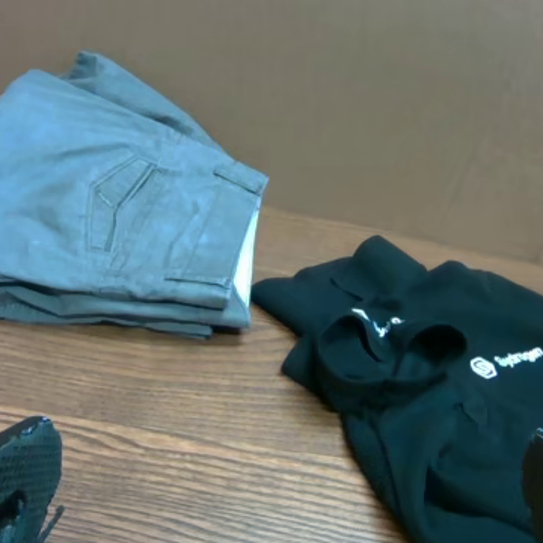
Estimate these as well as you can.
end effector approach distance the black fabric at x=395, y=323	25.9 cm.
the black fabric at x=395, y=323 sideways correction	7.9 cm right.
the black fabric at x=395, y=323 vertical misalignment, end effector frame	13.4 cm down.
